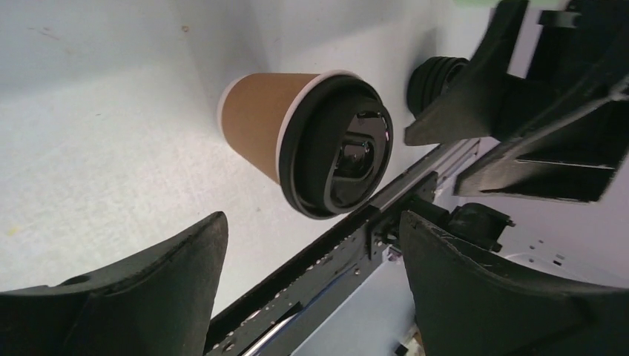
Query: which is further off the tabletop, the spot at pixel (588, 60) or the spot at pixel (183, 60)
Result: The spot at pixel (588, 60)
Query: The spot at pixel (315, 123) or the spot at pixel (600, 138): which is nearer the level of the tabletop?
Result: The spot at pixel (315, 123)
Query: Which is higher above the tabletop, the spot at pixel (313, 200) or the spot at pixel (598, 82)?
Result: The spot at pixel (598, 82)
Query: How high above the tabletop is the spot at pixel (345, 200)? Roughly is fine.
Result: 112mm
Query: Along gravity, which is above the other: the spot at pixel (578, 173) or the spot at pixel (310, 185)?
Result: The spot at pixel (578, 173)
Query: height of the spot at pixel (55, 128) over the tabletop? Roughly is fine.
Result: 0mm
